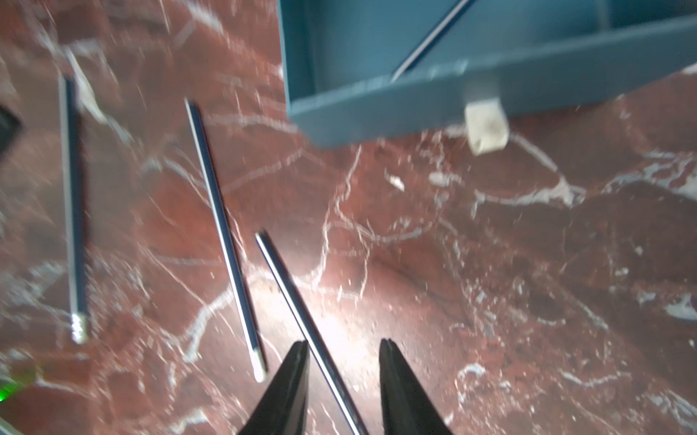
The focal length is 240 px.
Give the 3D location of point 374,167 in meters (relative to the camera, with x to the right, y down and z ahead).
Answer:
(0.021, -0.029, 0.164)

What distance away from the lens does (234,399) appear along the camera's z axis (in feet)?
0.576

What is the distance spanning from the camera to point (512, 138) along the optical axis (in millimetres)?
154

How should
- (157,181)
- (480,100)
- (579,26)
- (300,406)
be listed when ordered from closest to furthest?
(300,406) → (480,100) → (579,26) → (157,181)

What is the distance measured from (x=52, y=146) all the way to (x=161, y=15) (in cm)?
13.1

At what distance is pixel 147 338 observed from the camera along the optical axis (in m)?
0.184

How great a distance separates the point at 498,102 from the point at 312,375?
0.621 feet

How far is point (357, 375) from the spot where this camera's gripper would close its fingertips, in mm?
87

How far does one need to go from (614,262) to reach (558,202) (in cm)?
4.6

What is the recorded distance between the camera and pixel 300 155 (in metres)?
0.170

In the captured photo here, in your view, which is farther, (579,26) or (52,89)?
(52,89)

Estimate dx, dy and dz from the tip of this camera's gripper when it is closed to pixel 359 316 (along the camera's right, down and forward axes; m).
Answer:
(0.011, 0.014, 0.070)

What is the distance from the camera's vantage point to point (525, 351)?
153mm

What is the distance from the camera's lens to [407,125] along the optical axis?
0.141 meters

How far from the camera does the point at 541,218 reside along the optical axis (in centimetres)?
15.2

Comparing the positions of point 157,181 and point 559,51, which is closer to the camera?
point 559,51

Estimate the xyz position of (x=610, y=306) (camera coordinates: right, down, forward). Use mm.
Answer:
(162, 52, 147)

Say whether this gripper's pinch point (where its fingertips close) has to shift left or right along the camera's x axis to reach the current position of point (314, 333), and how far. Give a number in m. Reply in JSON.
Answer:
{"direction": "left", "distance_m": 0.019}

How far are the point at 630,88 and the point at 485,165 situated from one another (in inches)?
3.07

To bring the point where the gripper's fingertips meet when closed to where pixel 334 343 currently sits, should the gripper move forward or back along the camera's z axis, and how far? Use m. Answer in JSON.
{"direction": "forward", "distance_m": 0.072}

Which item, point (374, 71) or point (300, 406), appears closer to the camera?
point (300, 406)

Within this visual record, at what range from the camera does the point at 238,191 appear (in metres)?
0.176

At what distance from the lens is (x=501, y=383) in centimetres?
15.4

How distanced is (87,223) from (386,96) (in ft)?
0.787

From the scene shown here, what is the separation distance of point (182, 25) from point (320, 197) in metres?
0.159

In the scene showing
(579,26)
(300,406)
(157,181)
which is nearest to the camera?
(300,406)

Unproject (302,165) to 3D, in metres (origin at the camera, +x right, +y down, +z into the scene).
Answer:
(-0.028, -0.032, 0.170)
